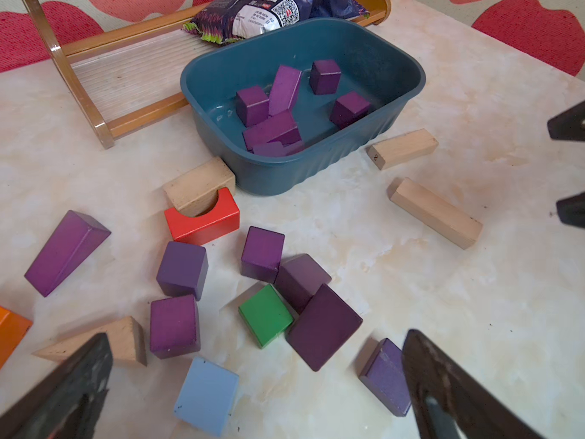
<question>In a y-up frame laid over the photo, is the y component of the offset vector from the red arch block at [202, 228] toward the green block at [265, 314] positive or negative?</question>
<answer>Negative.</answer>
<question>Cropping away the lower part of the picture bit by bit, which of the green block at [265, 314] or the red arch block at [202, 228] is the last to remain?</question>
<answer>The red arch block.</answer>
